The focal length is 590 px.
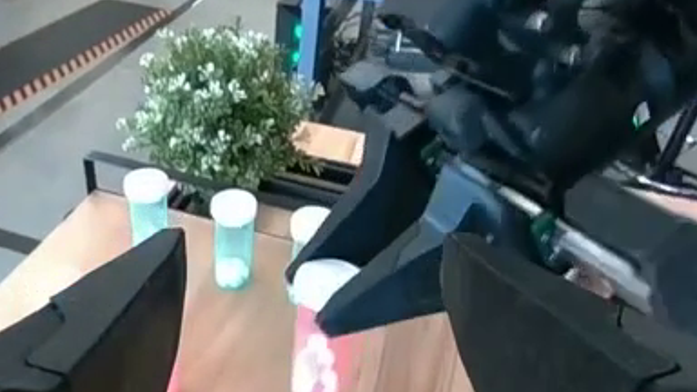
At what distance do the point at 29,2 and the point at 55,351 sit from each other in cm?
383.6

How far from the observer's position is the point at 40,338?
0.202 feet

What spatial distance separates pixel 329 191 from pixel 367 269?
47.3 centimetres

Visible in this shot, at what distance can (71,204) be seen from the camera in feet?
6.098

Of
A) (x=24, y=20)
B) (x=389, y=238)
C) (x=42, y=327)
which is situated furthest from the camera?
(x=24, y=20)

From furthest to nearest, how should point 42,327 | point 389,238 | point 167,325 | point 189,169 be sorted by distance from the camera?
point 189,169 → point 389,238 → point 167,325 → point 42,327

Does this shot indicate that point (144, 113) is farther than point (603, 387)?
Yes

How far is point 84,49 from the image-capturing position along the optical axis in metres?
2.791

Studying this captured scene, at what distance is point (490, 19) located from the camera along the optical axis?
185mm

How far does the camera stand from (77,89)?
2488 mm

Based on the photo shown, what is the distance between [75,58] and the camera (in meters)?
2.708

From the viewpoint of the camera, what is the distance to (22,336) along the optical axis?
6.2 centimetres

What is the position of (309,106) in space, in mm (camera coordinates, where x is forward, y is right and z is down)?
(561, -38, -86)

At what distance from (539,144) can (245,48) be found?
36.4cm

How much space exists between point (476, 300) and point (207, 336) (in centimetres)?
26.8

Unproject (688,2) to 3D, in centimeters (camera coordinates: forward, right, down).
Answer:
(19.3, 10.5, -6.0)

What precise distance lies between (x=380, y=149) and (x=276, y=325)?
15.6 centimetres

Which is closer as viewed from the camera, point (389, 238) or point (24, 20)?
point (389, 238)

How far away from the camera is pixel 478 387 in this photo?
0.099 m

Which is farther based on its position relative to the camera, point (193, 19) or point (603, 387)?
point (193, 19)

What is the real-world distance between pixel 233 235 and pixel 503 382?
272 millimetres

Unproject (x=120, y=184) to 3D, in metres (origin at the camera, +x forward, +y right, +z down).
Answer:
(0.423, -0.170, -0.008)

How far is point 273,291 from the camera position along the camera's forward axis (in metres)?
0.372
